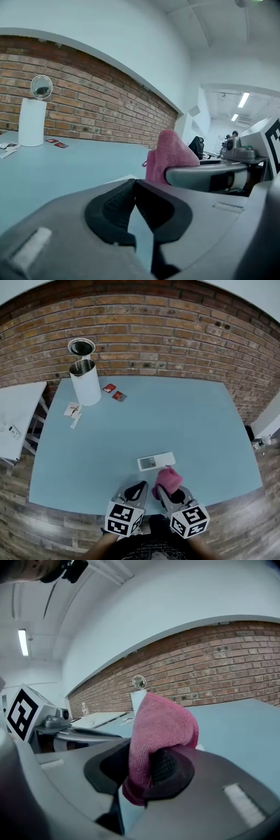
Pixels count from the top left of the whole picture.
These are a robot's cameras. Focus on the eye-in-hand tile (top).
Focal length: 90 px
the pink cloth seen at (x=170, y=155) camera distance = 0.119 meters
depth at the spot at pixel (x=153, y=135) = 1.217 meters
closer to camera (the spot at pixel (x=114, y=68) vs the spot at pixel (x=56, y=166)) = the spot at pixel (x=56, y=166)
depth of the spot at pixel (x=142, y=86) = 0.885 meters
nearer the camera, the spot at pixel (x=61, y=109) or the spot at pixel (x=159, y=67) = the spot at pixel (x=61, y=109)
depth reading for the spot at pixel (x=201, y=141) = 2.264 meters
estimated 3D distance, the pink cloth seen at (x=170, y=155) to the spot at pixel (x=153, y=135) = 1.112 meters
